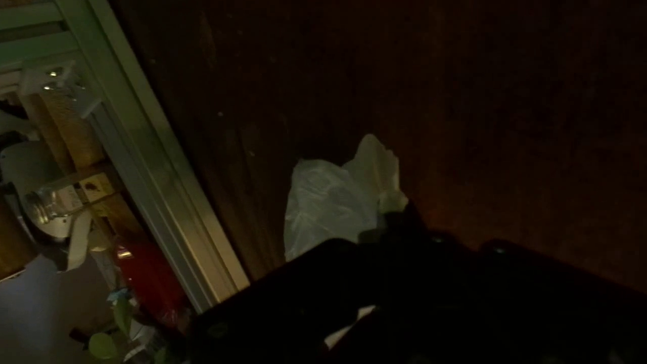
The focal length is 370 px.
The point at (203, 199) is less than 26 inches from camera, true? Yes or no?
Yes
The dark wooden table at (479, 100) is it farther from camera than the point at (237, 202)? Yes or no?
No
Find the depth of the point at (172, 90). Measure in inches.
It's roughly 12.5 inches from the lens.
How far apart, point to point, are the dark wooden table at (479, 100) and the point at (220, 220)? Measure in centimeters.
I'd say 29.2 centimeters.
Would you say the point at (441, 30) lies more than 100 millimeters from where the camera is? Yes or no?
Yes
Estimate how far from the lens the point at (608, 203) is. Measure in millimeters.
142 millimeters or so.
